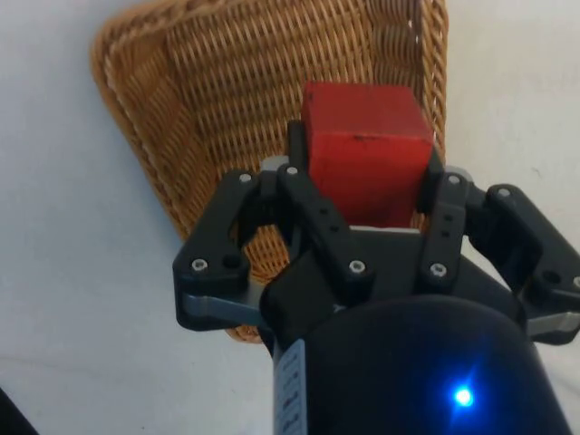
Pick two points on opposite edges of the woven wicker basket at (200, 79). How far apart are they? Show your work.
Real size: about 19.2 cm
Opposite edges: (124, 133), (447, 28)
Apparent size = sqrt((447 - 124)^2 + (133 - 28)^2) = 340 px
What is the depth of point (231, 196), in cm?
17.8
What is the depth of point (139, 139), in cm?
32.7
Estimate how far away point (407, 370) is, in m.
0.106
